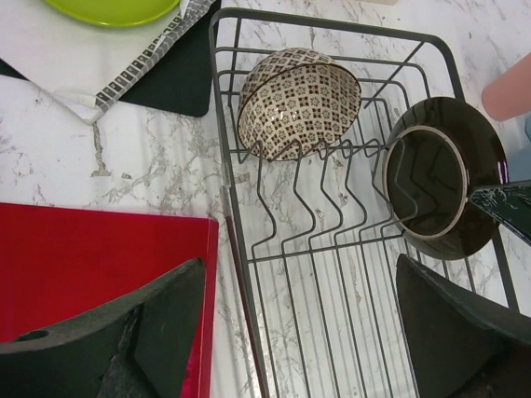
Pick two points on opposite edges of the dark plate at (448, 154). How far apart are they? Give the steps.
True size ≈ 15.1 cm
Opposite edges: (431, 256), (458, 100)
Size in the image = sqrt((458 - 431)^2 + (256 - 100)^2) = 158 px
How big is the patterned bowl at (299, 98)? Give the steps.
True size ≈ 10.1 cm
Opposite edges: (299, 48), (299, 156)
Size in the image = 156 - 48 = 108 px
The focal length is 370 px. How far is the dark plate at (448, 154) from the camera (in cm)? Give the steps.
Distance from the camera = focal length * true size / size in the image = 370 * 15.1 / 158 = 35.4 cm
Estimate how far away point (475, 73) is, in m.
0.56
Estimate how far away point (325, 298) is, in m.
0.39
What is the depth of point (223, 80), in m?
0.39
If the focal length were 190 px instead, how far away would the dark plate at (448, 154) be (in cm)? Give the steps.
Distance from the camera = focal length * true size / size in the image = 190 * 15.1 / 158 = 18.2 cm
